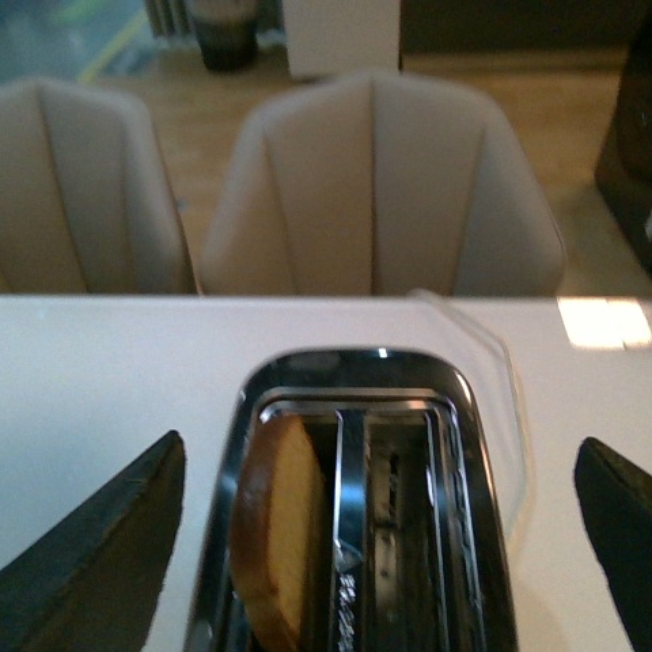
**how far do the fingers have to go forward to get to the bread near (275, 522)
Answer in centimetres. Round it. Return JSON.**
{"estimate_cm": 10}

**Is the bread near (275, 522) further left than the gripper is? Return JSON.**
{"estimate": true}

